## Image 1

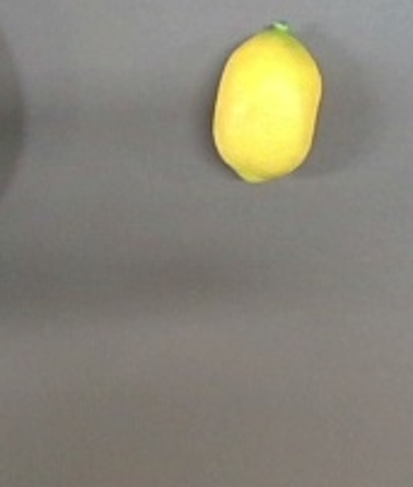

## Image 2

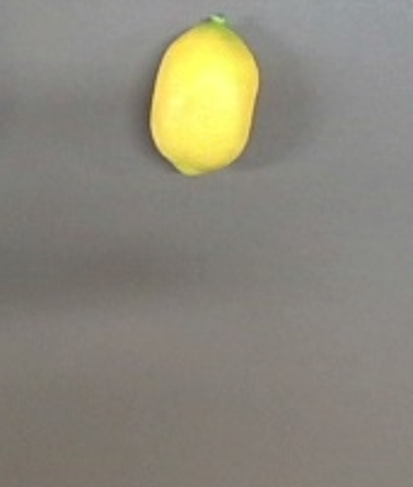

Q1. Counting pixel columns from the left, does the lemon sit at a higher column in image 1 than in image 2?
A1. yes

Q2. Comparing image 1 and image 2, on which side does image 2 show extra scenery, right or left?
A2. right

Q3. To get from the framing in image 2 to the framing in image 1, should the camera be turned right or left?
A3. left

